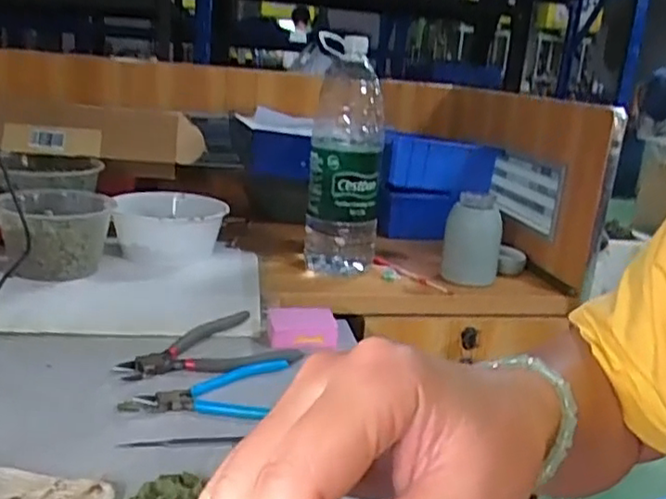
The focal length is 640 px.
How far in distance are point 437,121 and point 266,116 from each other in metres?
0.360

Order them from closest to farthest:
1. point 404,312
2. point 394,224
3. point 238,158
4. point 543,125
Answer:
point 404,312 < point 543,125 < point 394,224 < point 238,158

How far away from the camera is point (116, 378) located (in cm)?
60.3

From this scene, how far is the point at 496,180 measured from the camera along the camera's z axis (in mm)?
1132

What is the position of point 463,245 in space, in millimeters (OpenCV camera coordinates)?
(188, -6, 926)

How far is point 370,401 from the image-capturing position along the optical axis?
0.575ft

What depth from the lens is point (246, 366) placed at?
24.72 inches

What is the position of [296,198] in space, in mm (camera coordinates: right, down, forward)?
(-66, -91, 1159)

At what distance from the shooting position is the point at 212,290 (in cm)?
80.9

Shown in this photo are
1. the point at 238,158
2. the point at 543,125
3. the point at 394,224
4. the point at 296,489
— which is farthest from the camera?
the point at 238,158

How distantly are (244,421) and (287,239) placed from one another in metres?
0.584

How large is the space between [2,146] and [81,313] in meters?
0.463

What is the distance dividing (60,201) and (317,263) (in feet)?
1.208

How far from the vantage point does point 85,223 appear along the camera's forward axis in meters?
0.785

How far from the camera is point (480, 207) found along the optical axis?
90.9 cm

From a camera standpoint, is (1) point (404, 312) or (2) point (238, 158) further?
(2) point (238, 158)

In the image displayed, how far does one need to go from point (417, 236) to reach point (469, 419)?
0.970m

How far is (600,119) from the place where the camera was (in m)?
0.884

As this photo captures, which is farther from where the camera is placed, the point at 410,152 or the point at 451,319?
the point at 410,152

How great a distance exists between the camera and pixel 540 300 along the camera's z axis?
0.914 metres

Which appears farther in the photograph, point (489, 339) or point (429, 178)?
point (429, 178)

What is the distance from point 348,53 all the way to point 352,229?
23.9 centimetres

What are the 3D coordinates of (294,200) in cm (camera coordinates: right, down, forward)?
(-7.0, -8.8, 116.1)
